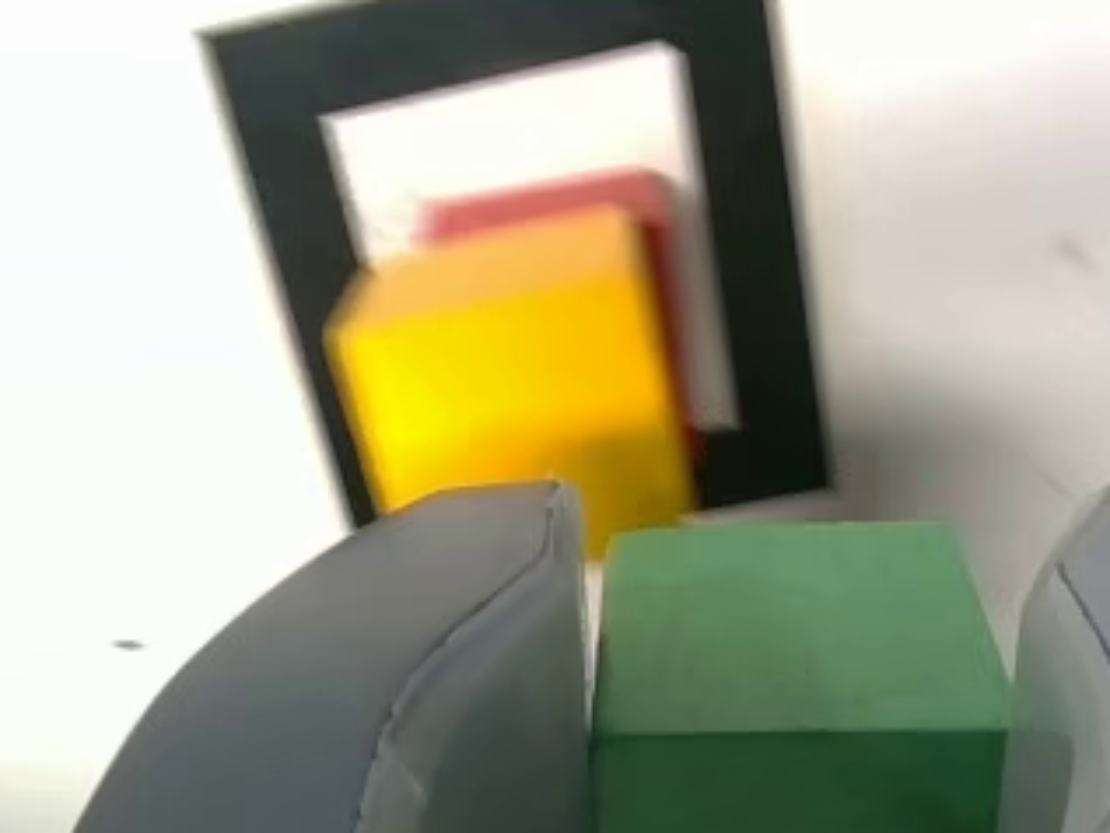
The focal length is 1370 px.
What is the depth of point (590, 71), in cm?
23.6
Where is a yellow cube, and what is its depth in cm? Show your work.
Position in the image: (498, 355)
Edges: (354, 436), (665, 367)
Size in the image = √((665 − 354)² + (436 − 367)²) = 319 px
Physical size ≈ 4.2 cm
Distance = focal length × physical size / size in the image = 1370 × 4.2 / 319 = 18.0 cm
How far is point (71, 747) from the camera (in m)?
0.300
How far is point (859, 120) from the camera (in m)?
0.240
